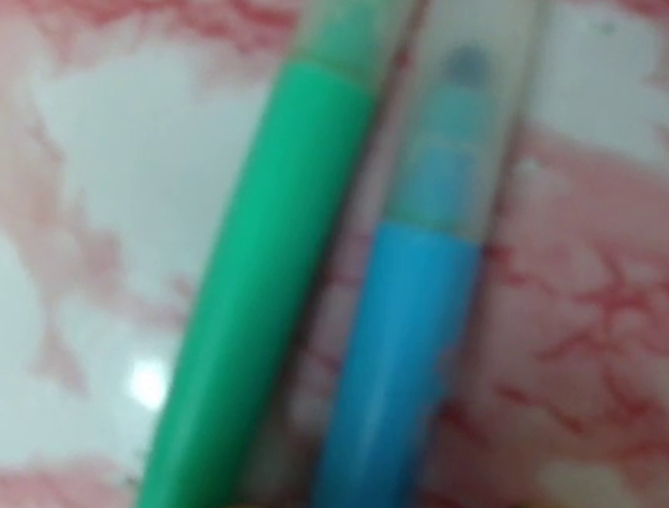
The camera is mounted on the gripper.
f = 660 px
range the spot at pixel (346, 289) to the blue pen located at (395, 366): 2 cm
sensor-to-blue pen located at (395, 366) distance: 8 cm
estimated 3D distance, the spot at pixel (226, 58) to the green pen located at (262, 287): 4 cm
